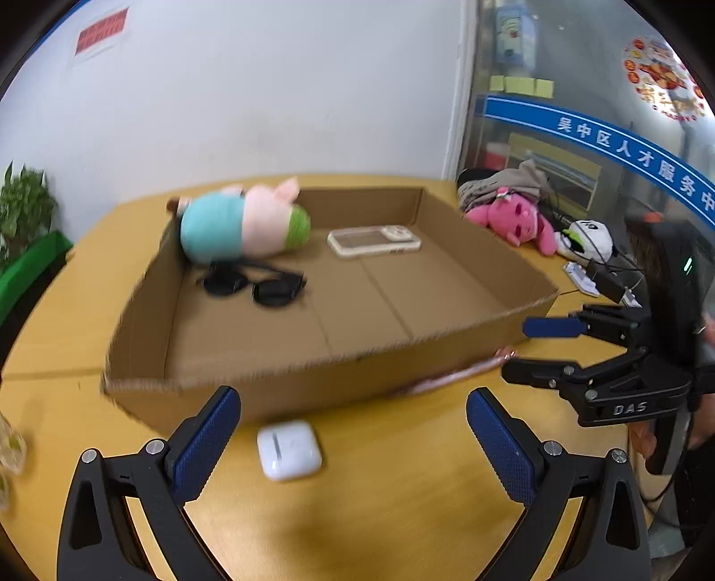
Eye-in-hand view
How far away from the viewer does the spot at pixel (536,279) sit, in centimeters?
About 29.3 centimeters.
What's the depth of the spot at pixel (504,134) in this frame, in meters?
Somewhere near 0.809 meters.
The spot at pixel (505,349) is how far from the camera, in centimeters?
About 26.8 centimeters from the camera.
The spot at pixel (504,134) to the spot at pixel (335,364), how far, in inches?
My estimate is 45.3 inches.
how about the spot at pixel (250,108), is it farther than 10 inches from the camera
yes
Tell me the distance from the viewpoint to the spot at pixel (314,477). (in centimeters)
Roughly 17.2 centimeters from the viewpoint.
